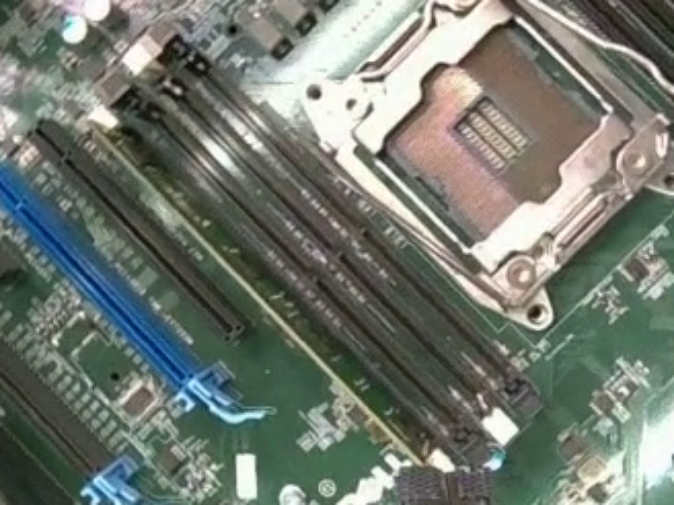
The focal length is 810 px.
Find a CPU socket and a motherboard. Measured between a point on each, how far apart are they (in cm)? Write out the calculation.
CPU socket: at (488, 128), depth ≈ 24.1 cm
Motherboard: at (383, 169), depth ≈ 23.9 cm
Offset across the image ≈ 3.3 cm
Depth offset = 24.1 - 23.9 = 0.2 cm
Distance = √(offset across the image² + depth offset²) = √(3.3² + 0.2²) = 3.3 cm
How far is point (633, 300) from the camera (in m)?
0.24
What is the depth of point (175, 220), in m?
0.25
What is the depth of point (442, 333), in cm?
24.3
